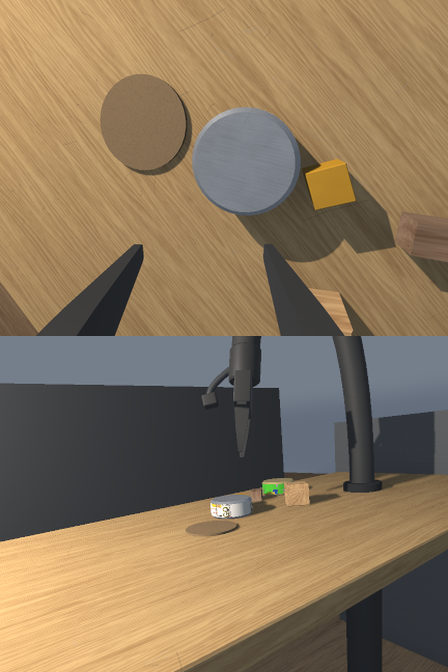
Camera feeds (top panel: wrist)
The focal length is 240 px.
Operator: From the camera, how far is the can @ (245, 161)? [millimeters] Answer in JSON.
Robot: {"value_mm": 185}
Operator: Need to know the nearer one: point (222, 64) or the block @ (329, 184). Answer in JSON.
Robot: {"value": "block @ (329, 184)"}
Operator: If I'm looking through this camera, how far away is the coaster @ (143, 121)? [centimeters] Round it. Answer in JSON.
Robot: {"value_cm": 23}
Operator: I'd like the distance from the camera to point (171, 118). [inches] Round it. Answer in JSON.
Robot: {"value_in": 9}
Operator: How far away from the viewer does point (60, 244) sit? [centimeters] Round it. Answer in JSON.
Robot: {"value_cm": 28}
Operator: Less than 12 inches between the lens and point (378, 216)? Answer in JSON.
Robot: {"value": true}
